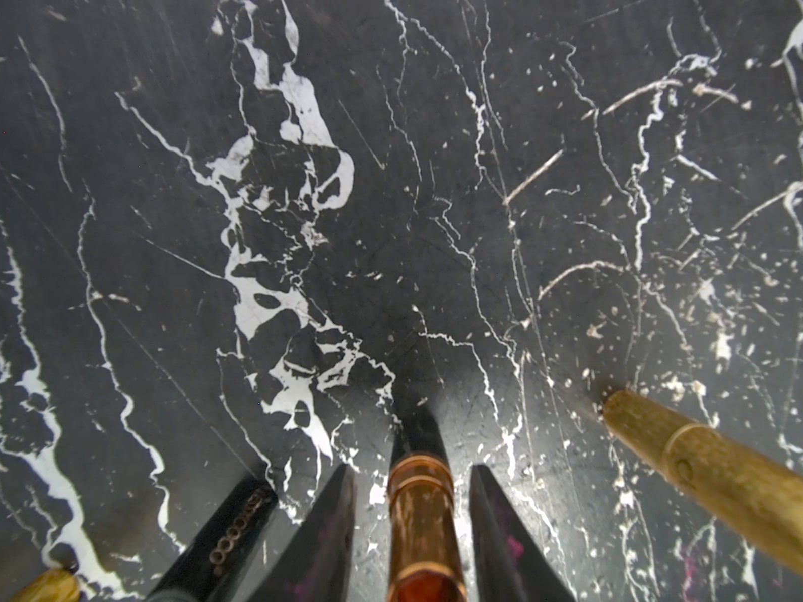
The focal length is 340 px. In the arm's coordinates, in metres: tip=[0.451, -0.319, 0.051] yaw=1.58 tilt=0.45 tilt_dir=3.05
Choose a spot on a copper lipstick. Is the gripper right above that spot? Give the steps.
Copper lipstick: at (423, 515)
Where the gripper would land: (416, 484)
Offset right in the image: about 0.001 m
Offset up in the image: about 0.001 m
Image right, in the arm's axes = (cos(yaw), sin(yaw)) = (cos(1.58), sin(1.58)) = (-0.009, 1.000)
Image up, in the arm's axes = (-sin(yaw), cos(yaw)) = (-1.000, -0.009)
Move = offset right * image right + offset up * image up = 0.001 * (-0.009, 1.000) + 0.001 * (-1.000, -0.009) = (-0.001, 0.001) m
Target = tip + move = (0.451, -0.319) + (-0.001, 0.001) = (0.450, -0.318) m
Distance to move = sqrt((-0.001)^2 + 0.001^2) = 0.001 m
Lined up (within 0.02 m)? 0.001 < 0.02, so yes
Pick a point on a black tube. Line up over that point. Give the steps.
Black tube: at (226, 536)
Where the gripper would land: (416, 484)
Offset right in the image: about -0.060 m
Offset up in the image: about -0.021 m
Image right, in the arm's axes = (cos(yaw), sin(yaw)) = (cos(1.58), sin(1.58)) = (-0.009, 1.000)
Image up, in the arm's axes = (-sin(yaw), cos(yaw)) = (-1.000, -0.009)
Move = offset right * image right + offset up * image up = -0.060 * (-0.009, 1.000) + (-0.021) * (-1.000, -0.009) = (0.022, -0.060) m
Target = tip + move = (0.451, -0.319) + (0.022, -0.060) = (0.473, -0.379) m
Distance to move = sqrt(0.022^2 + (-0.060)^2) = 0.064 m
Lined up before the move (within 0.02 m)? 0.064 >= 0.02, so no
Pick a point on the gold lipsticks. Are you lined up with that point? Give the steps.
Gold lipsticks: at (726, 491)
Where the gripper would land: (416, 484)
Offset right in the image: about 0.074 m
Offset up in the image: about 0.005 m (as if seen from straight overhead; perspective puts the point's pixel below the landing spot)
Image right, in the arm's axes = (cos(yaw), sin(yaw)) = (cos(1.58), sin(1.58)) = (-0.009, 1.000)
Image up, in the arm's axes = (-sin(yaw), cos(yaw)) = (-1.000, -0.009)
Move = offset right * image right + offset up * image up = 0.074 * (-0.009, 1.000) + 0.005 * (-1.000, -0.009) = (-0.006, 0.074) m
Target = tip + move = (0.451, -0.319) + (-0.006, 0.074) = (0.445, -0.245) m
Distance to move = sqrt((-0.006)^2 + 0.074^2) = 0.074 m
Lined up (within 0.02 m)? 0.074 >= 0.02, so no
